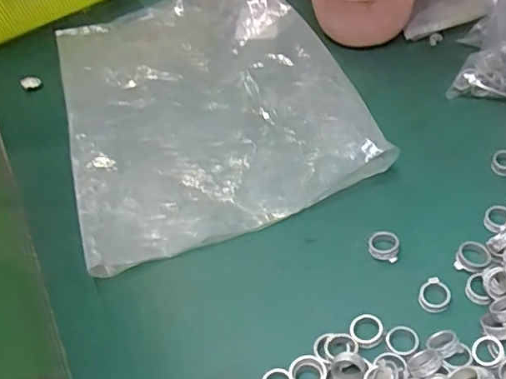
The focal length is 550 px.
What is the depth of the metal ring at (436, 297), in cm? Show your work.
Edges: (435, 276), (435, 313)
Physical size ≈ 3.0 cm
Size in the image = 313 - 276 = 37 px
Depth = focal length * physical size / size in the image = 550 * 3.0 / 37 = 44.6 cm
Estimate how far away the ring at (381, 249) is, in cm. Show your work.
Edges: (367, 246), (400, 246)
Physical size ≈ 2.8 cm
Size in the image = 400 - 367 = 33 px
Depth = focal length * physical size / size in the image = 550 * 2.8 / 33 = 46.7 cm
